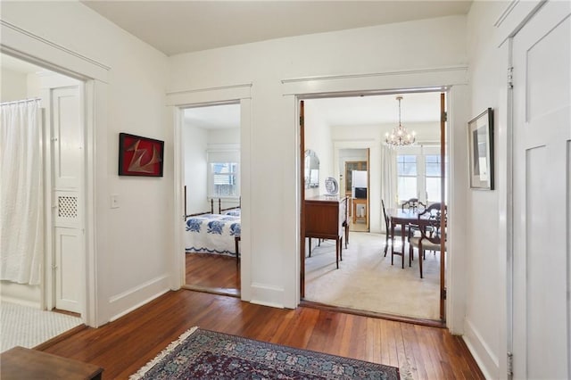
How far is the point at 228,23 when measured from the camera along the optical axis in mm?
2430

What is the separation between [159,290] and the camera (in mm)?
2961

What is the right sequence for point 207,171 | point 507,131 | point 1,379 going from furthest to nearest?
point 207,171, point 507,131, point 1,379

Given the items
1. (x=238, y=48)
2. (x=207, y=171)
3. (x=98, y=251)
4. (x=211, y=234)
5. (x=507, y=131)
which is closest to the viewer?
(x=507, y=131)

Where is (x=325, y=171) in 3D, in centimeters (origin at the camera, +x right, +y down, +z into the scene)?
(93, -43, 622)

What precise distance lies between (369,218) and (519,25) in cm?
569

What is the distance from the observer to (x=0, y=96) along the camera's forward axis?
2.97 meters

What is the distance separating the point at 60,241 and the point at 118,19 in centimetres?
213

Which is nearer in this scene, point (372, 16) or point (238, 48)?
point (372, 16)

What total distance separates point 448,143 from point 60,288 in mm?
3850

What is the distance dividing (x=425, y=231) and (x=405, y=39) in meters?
2.42

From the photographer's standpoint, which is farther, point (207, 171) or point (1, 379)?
point (207, 171)

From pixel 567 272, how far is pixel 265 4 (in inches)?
99.0

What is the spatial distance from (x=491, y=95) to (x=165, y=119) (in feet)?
9.97

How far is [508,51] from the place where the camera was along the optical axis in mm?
1498

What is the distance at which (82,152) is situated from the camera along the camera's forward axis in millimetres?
2295

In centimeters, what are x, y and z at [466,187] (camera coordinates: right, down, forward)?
(150, -2, 221)

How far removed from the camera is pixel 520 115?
1.41 m

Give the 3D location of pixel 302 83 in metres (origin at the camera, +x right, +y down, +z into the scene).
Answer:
(0.17, -1.04, 2.60)

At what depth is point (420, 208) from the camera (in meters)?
6.03

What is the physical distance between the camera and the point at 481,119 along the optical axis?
1.86 meters

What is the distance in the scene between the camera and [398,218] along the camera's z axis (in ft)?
12.9

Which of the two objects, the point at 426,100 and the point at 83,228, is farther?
the point at 426,100
